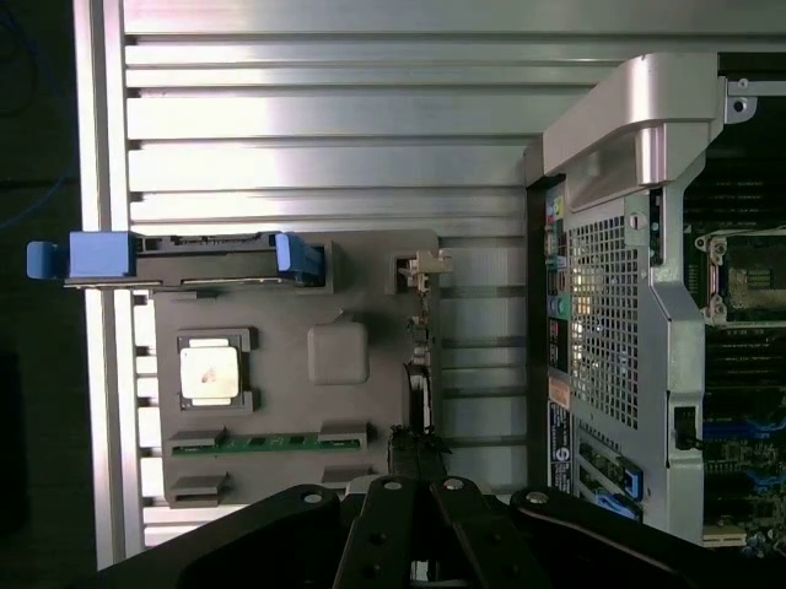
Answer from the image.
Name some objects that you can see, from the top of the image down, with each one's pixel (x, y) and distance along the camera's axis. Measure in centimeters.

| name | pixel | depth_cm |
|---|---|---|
| silver computer case | [620, 163] | 25.0 |
| cpu processor | [210, 376] | 35.5 |
| green ram module | [227, 444] | 35.5 |

